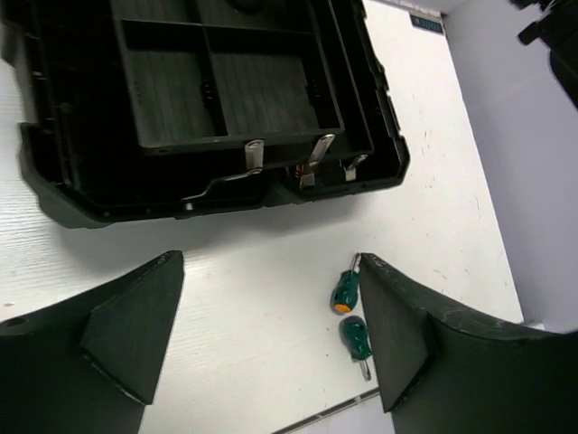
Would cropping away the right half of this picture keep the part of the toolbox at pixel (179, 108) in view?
yes
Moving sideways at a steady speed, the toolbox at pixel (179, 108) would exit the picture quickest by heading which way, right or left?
left
